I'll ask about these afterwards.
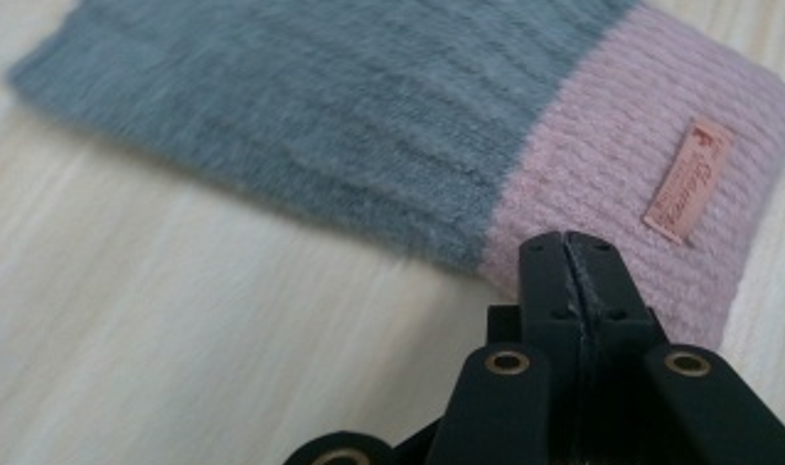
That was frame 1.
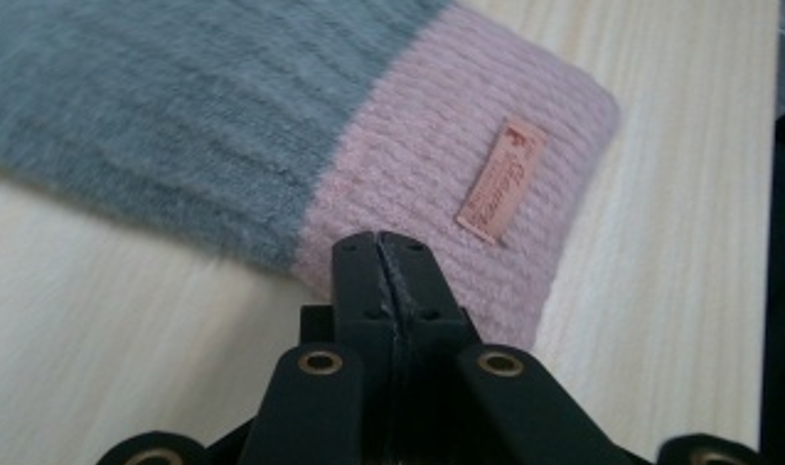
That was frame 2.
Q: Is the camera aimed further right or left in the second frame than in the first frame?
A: right
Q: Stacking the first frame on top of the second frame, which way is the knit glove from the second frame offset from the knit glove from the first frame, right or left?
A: left
